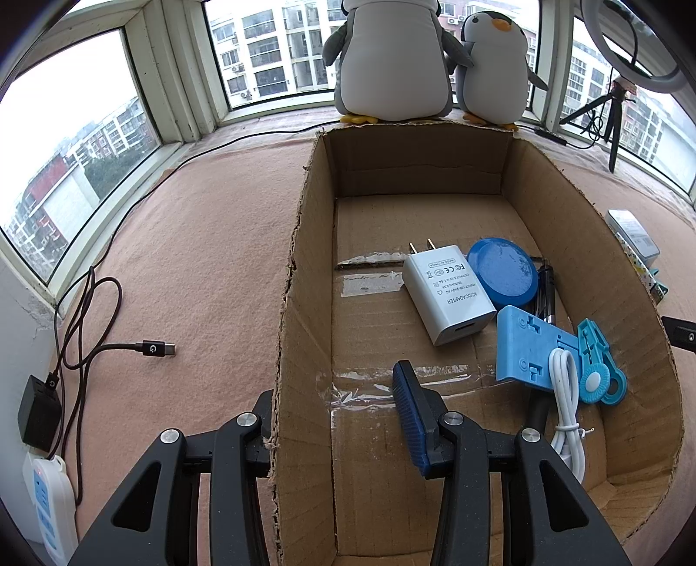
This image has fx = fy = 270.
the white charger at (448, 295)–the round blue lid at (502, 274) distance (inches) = 2
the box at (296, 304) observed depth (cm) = 9
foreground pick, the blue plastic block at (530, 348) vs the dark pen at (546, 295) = blue plastic block
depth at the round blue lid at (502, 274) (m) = 0.14
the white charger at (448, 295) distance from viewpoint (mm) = 125
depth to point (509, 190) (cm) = 19
